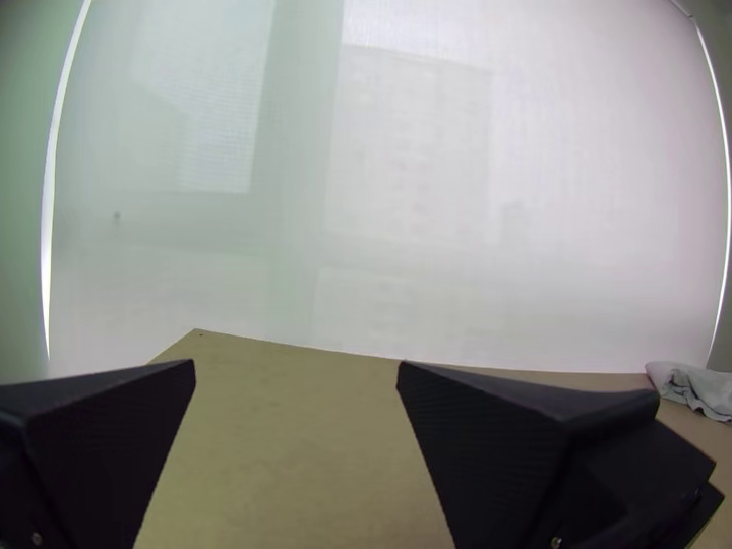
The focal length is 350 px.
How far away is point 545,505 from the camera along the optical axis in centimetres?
4.5

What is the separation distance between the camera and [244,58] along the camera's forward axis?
1.669 ft

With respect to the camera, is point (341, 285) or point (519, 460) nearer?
point (519, 460)

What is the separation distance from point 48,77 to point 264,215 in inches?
26.09

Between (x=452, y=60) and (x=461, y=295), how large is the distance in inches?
16.59

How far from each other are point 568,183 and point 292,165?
0.52 metres

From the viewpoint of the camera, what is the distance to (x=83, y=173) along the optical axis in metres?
0.51

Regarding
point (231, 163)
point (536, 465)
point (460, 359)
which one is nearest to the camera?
point (536, 465)

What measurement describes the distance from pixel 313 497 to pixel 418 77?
61.5cm

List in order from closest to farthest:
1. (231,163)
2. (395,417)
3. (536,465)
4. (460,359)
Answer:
(536,465) < (395,417) < (231,163) < (460,359)

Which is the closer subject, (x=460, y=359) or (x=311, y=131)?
(x=311, y=131)

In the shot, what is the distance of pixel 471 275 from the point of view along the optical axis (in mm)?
595

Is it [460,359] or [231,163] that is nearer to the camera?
[231,163]

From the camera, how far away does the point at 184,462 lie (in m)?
0.24

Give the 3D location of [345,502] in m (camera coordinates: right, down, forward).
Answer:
(-0.008, 0.183, 0.240)

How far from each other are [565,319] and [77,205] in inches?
39.67

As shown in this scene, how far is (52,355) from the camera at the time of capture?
0.56 meters

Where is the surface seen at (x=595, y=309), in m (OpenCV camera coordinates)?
(0.491, 0.069, 0.625)

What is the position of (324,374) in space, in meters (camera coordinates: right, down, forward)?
(-0.055, 0.141, 0.478)

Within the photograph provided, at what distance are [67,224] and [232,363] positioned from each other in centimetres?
48.7

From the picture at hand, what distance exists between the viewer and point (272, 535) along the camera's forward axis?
19.0 cm

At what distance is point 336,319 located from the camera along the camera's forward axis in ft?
1.93

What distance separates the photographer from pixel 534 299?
0.61 metres
